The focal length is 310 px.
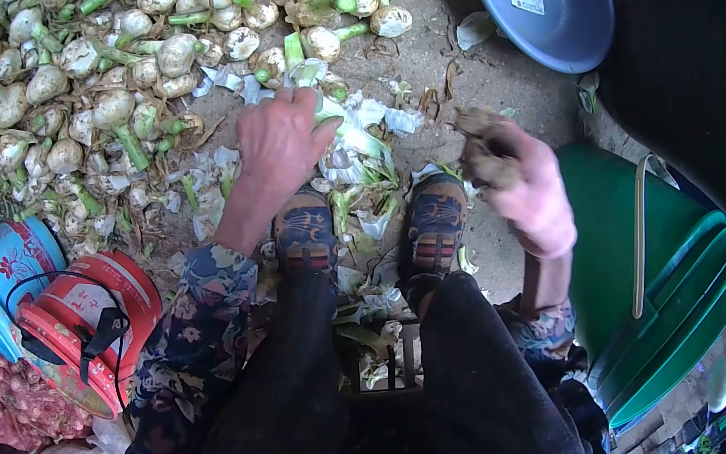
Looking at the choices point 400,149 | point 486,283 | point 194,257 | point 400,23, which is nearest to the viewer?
point 194,257

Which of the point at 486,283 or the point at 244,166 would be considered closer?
the point at 244,166

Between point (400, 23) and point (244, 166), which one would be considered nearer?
point (244, 166)

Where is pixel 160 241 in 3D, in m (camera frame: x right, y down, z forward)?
(-0.344, 0.020, 0.437)

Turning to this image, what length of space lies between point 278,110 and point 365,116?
0.15 meters

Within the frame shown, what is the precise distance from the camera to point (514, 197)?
0.643ft

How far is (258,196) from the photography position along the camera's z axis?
0.25 m

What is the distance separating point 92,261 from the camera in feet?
1.22

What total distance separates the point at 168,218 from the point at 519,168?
483 millimetres

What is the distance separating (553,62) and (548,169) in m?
0.20

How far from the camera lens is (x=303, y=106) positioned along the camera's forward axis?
24.8cm

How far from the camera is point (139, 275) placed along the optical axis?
17.50 inches

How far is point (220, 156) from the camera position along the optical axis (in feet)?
1.24

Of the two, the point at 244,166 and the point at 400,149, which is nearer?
the point at 244,166

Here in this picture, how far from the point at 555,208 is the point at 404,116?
0.742 feet

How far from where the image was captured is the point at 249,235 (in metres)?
0.25

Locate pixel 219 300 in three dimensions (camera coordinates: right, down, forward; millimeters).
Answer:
(-127, 64, 244)

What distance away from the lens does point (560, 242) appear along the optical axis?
21.2 centimetres

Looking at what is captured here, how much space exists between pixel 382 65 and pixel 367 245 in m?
0.27

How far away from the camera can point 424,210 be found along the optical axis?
0.42 metres

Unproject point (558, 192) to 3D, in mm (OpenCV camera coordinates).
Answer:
(153, -29, 202)

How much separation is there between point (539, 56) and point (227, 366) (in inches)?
18.58

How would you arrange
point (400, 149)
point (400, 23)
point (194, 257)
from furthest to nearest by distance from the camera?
point (400, 149) → point (400, 23) → point (194, 257)
